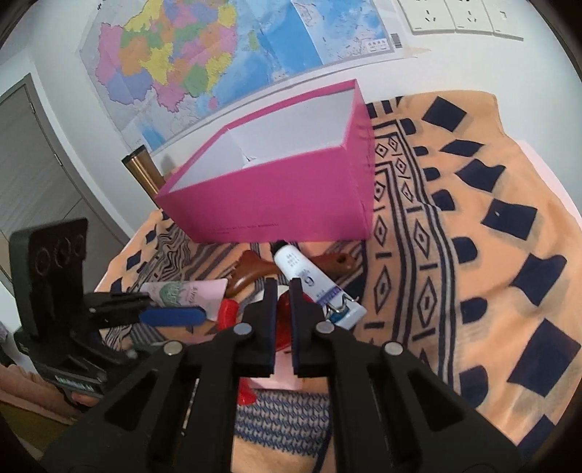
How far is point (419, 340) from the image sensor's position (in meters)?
0.12

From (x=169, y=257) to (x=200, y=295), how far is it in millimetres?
154

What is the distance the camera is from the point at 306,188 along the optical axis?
0.19m

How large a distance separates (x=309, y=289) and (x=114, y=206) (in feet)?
5.10

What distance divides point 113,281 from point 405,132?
26.60 inches

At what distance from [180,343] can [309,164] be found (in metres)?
0.15

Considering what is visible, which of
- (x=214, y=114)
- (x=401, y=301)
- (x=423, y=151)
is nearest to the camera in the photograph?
(x=401, y=301)

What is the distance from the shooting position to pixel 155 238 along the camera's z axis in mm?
456

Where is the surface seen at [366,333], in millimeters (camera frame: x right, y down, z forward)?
(63, 79, 147)

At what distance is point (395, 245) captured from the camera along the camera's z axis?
0.622ft

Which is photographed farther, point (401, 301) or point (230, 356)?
point (401, 301)

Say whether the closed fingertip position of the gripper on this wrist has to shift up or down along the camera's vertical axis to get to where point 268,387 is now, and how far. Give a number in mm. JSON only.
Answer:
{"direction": "down", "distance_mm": 82}

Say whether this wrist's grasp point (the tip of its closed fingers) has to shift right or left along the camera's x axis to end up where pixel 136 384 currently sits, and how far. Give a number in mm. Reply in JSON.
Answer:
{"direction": "left", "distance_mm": 45}

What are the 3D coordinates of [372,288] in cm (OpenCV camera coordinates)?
(7.6, 5.0, 17.2)

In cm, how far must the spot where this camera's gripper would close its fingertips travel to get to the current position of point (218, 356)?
7.1

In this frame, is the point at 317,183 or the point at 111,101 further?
the point at 111,101

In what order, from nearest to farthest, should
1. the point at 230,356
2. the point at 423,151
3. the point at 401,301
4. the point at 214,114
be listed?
1. the point at 230,356
2. the point at 401,301
3. the point at 423,151
4. the point at 214,114

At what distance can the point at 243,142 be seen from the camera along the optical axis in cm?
45.7

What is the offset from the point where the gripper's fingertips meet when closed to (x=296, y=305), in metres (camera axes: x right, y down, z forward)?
(0.005, -0.003, -0.036)

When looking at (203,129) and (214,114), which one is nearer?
(214,114)

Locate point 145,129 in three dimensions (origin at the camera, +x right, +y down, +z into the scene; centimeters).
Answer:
(-45.5, -33.0, 59.1)

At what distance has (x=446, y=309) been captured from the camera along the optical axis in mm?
126

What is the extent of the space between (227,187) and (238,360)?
18.5 centimetres

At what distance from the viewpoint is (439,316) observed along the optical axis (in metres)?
0.12

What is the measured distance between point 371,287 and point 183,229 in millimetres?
288

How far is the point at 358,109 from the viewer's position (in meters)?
0.22

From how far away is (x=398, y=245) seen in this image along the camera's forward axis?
187 mm
